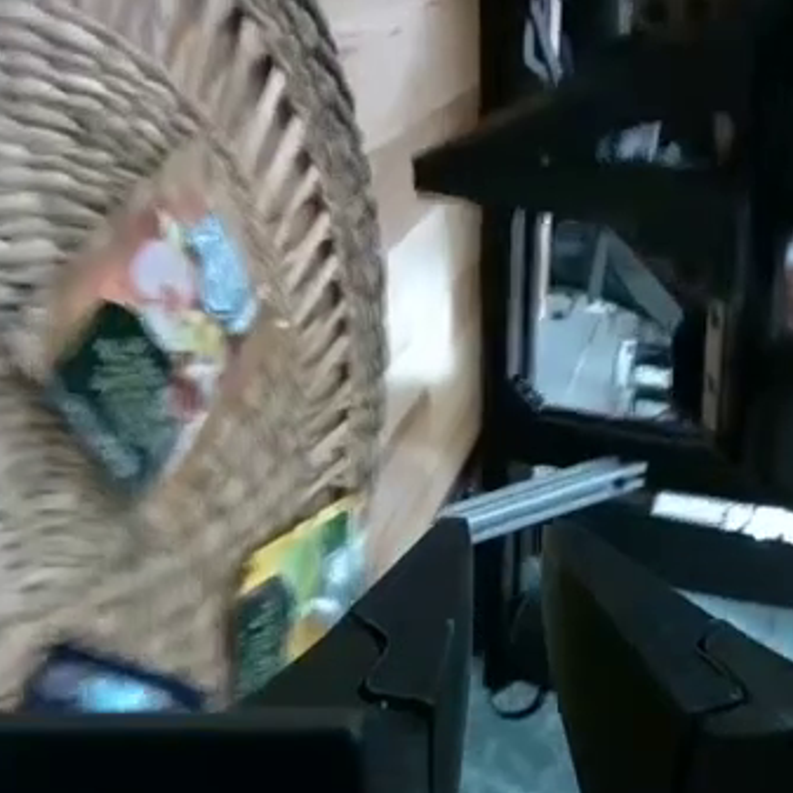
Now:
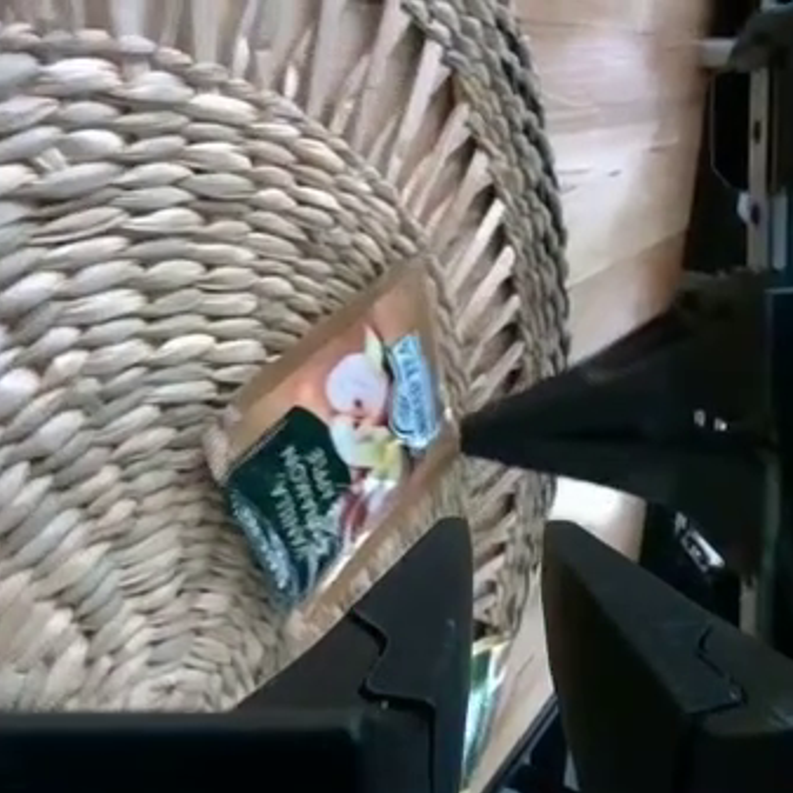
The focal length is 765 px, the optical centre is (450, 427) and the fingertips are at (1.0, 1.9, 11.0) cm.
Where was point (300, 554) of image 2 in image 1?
[137, 442]
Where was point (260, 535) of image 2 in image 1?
[92, 429]
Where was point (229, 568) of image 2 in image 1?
[69, 466]
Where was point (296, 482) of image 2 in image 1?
[119, 373]
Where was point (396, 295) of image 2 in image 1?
[187, 177]
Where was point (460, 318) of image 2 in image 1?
[259, 195]
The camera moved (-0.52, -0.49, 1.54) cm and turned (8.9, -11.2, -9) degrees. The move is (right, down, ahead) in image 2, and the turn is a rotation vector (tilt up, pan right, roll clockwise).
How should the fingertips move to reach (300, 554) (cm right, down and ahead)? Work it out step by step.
Same point in image 1: (137, 442)
Lens distortion: small
Without the rotation = (137, 442) rotated by (-8.9, 11.2, 9) degrees = (290, 522)
Parallax in y = 522 - 554 = -32 px
Pixels from centre = 522 - 427 = 95 px
Depth = (focal length * move down - pixels from centre * move ahead) / parallax = (765 * (-0.49) - 95 * 1.54) / (-32) = (-374.85 - 146.3) / (-32) = -521.15 / (-32) = 16.3 cm
Right of the camera = (x - centre x) * depth / focal length = (300 - 450) * 16.3 / 765 = -3.2 cm
Down from the camera = (y - centre y) * depth / focal length = (554 - 427) * 16.3 / 765 = 2.7 cm
Offset = (right, down, depth) - fingertips = (-3.2, 2.7, 16.3) - (1.0, 1.9, 11.0) = (-4.2, 0.8, 5.3) cm
Would closing now pinch that exact spot? no
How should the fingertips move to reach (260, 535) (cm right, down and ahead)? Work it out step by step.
Same point in image 1: (92, 429)
Lens distortion: small
Without the rotation = (92, 429) rotated by (-8.9, 11.2, 9) degrees = (254, 503)
Parallax in y = 503 - 535 = -32 px
Pixels from centre = 503 - 427 = 76 px
Depth = (focal length * move down - pixels from centre * move ahead) / parallax = (765 * (-0.49) - 76 * 1.54) / (-32) = (-374.85 - 117.04) / (-32) = -491.89 / (-32) = 15.4 cm
Right of the camera = (x - centre x) * depth / focal length = (260 - 450) * 15.4 / 765 = -3.8 cm
Down from the camera = (y - centre y) * depth / focal length = (535 - 427) * 15.4 / 765 = 2.2 cm
Offset = (right, down, depth) - fingertips = (-3.8, 2.2, 15.4) - (1.0, 1.9, 11.0) = (-4.8, 0.3, 4.4) cm
Would closing now pinch that exact spot? no
